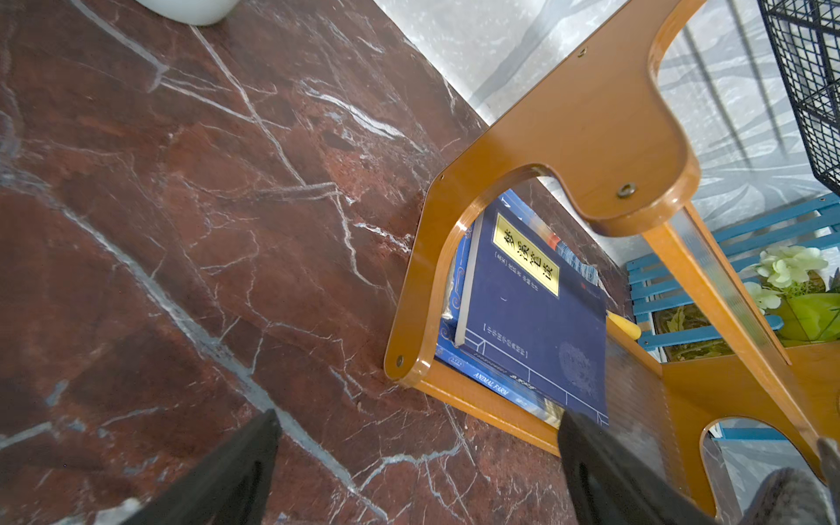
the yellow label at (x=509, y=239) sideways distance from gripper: Right by 78 mm.
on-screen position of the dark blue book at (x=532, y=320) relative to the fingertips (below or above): Above.
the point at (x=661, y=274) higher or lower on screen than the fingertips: Higher.
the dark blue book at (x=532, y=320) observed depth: 238 mm.
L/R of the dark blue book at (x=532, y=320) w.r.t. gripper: Right.
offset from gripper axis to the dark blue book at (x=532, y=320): Right by 92 mm, down by 59 mm.
